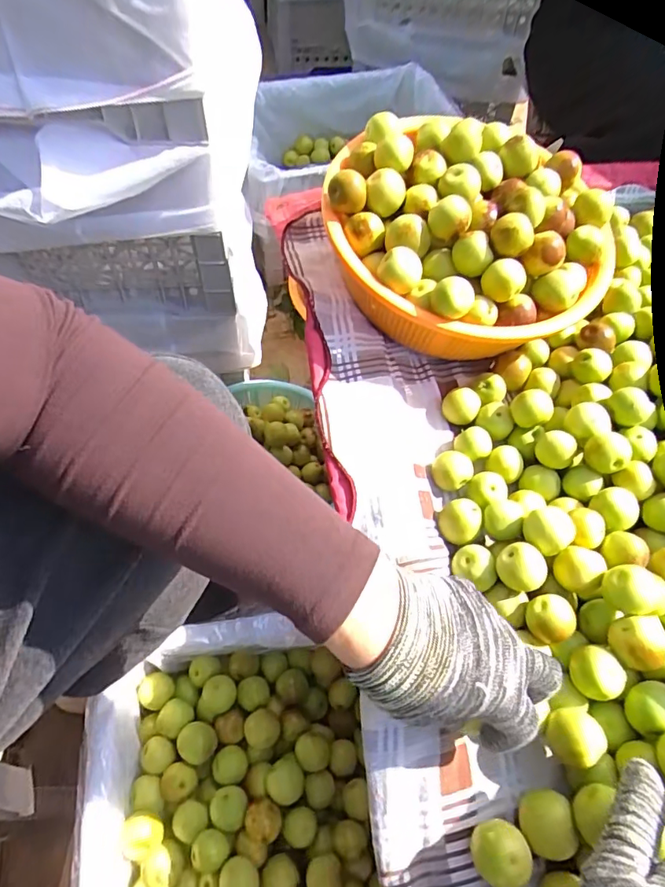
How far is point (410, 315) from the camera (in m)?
0.41
